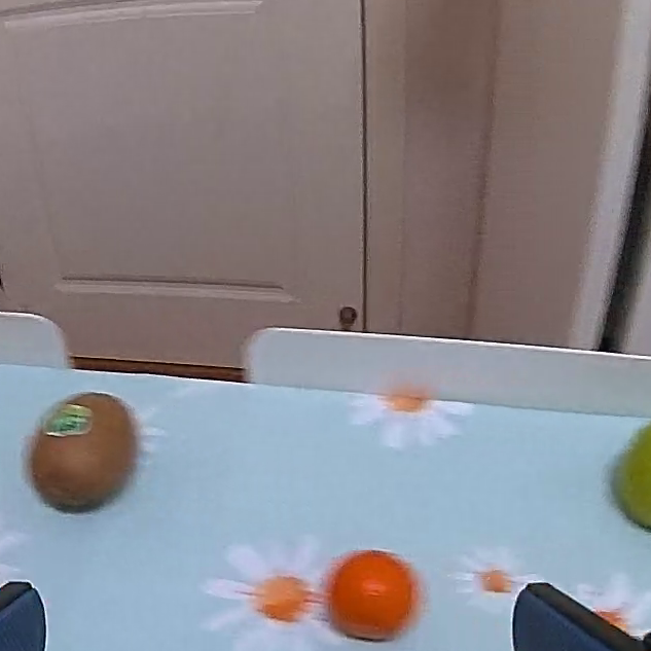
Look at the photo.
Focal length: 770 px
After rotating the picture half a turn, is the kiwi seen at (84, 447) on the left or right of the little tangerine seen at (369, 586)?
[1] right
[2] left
1

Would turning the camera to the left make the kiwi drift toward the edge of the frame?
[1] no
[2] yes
1

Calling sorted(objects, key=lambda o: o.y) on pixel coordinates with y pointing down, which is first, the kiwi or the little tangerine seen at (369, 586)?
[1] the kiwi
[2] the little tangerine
1

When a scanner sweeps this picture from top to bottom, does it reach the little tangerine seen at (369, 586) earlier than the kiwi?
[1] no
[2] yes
1

